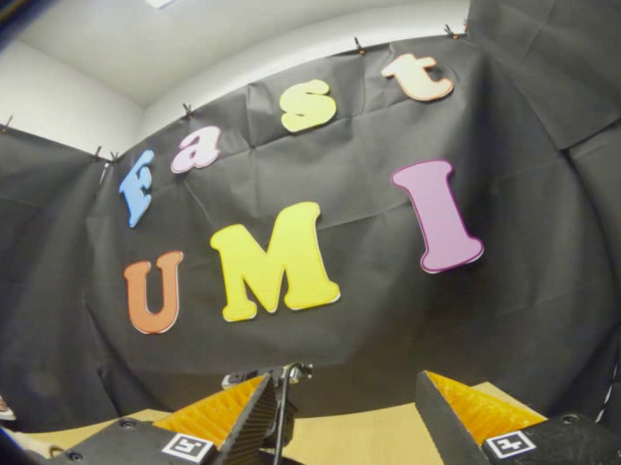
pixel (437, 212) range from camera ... 61 cm
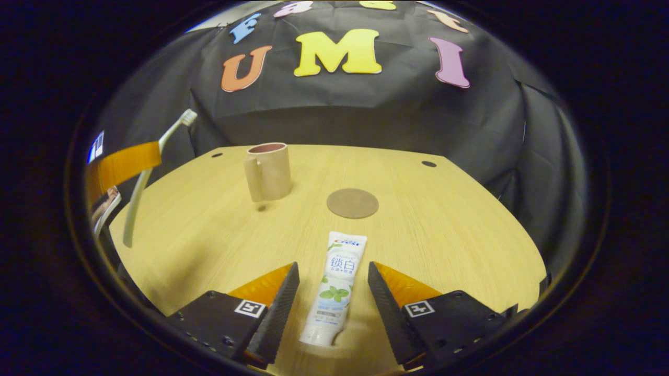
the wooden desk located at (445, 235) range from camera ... 22 cm
